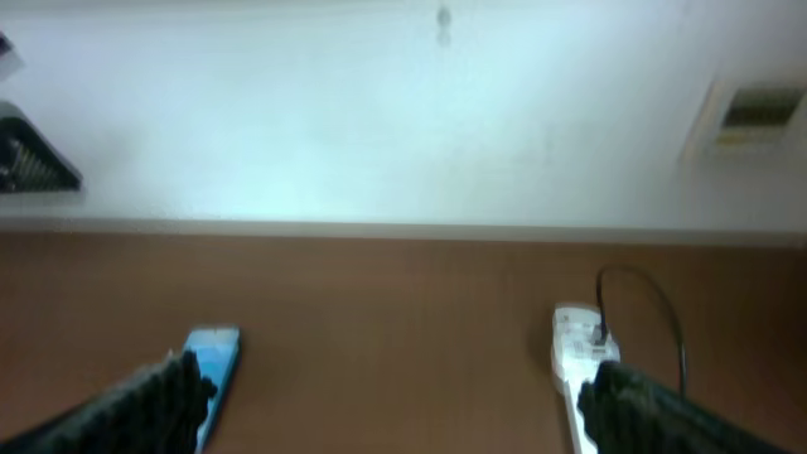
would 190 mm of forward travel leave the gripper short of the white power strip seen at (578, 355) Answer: Yes.
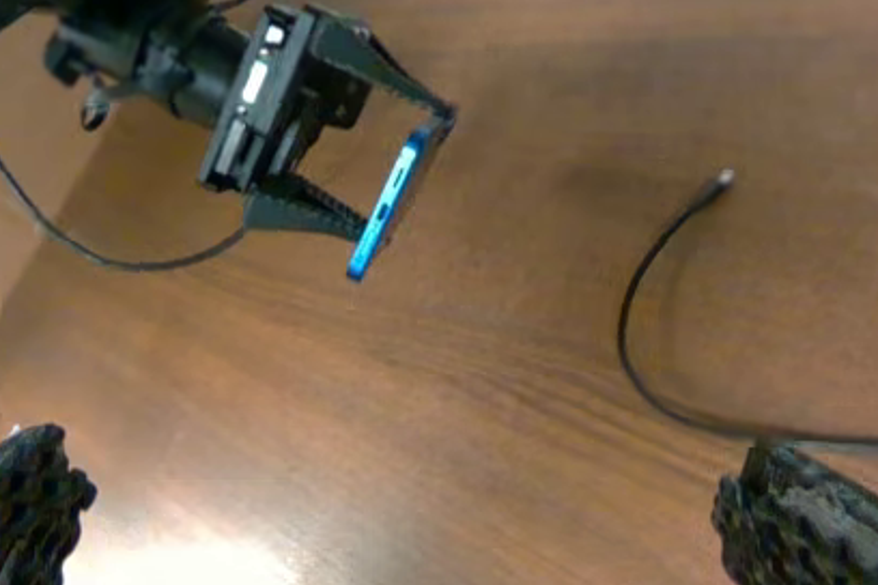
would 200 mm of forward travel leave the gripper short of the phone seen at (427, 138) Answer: Yes.
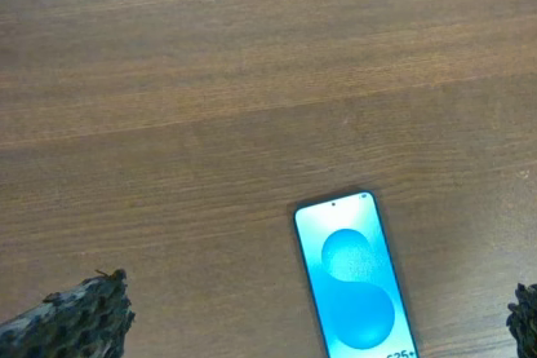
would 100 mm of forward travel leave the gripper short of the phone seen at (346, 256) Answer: Yes.
